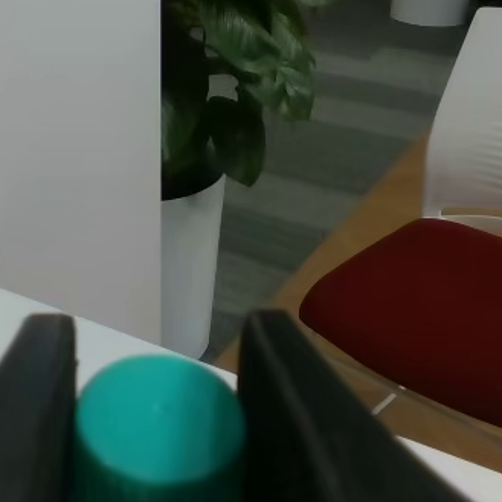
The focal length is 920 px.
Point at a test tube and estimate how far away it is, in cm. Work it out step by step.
Position in the image: (154, 435)
Opposite edges: (75, 433), (244, 433)
Apparent size = 244 - 75 = 169 px
Actual size ~ 2.0 cm
Depth = focal length * actual size / apparent size = 920 * 2.0 / 169 = 10.9 cm
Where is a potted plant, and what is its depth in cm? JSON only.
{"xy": [247, 9], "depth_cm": 143.8}
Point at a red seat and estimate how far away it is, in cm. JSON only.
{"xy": [479, 315], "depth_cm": 127.1}
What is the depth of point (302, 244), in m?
2.429
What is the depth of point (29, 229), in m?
0.921
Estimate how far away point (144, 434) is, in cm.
10.7
